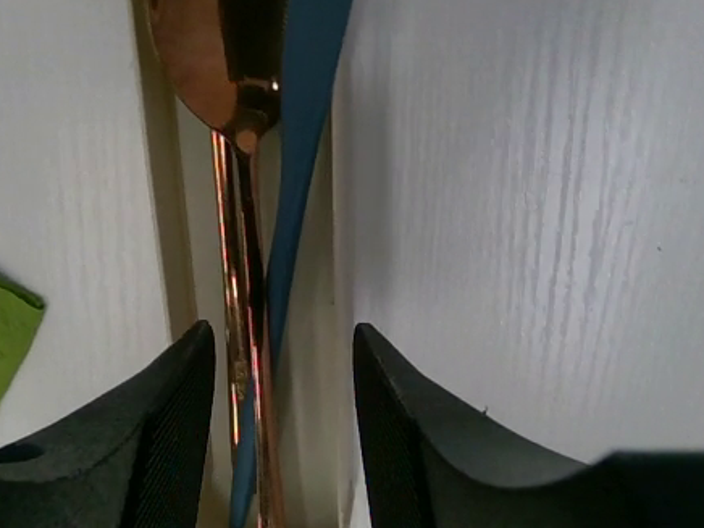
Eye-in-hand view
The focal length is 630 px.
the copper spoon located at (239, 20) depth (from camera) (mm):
140
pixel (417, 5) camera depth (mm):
156
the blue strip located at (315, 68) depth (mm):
147
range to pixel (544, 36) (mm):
157
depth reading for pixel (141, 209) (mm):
180
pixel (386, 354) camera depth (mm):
125
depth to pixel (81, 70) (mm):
167
